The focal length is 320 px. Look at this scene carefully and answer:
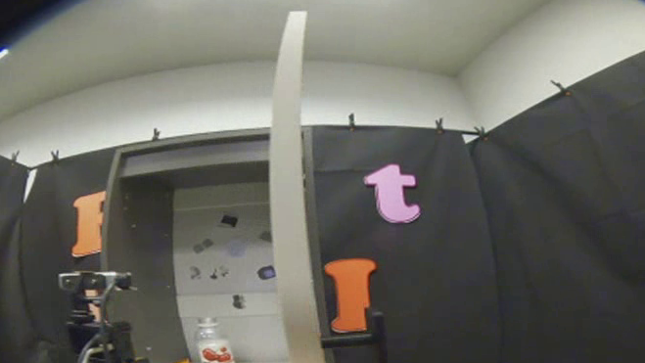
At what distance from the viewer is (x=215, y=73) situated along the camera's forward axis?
1.98m

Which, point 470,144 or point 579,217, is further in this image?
point 470,144

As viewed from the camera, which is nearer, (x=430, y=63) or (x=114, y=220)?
(x=114, y=220)

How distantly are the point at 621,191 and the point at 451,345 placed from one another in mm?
930

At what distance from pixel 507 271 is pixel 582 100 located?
34.35 inches

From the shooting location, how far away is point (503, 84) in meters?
1.69

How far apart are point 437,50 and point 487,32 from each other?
16.49 inches

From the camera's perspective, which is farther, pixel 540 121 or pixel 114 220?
pixel 540 121

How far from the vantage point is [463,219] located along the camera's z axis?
3.934 feet

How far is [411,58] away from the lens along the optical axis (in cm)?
214.2

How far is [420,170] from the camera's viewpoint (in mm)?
1284

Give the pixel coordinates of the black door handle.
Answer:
(357,340)

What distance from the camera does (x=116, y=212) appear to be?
0.57 meters

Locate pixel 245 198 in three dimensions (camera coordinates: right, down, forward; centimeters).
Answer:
(-23.9, 5.1, 94.5)

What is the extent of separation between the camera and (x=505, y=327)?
1.00 m

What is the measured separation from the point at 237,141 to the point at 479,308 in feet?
3.66

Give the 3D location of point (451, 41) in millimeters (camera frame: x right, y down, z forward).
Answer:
(845, -1196, 1892)

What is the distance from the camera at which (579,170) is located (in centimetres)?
84.1
